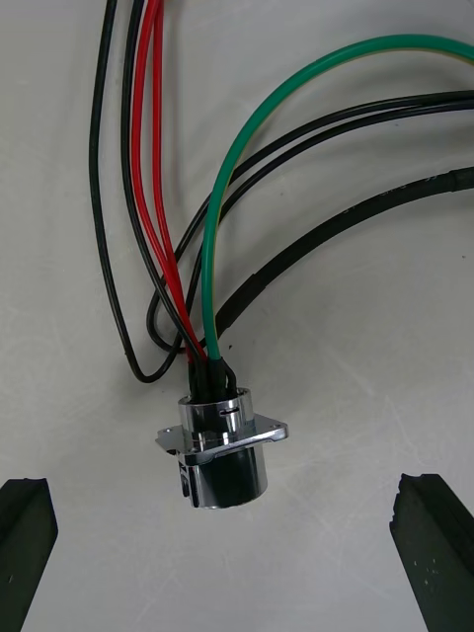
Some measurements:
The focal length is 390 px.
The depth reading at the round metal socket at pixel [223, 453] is 10 cm.
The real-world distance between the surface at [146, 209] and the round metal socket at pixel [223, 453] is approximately 7 cm.
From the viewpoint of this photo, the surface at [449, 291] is 11 cm away.
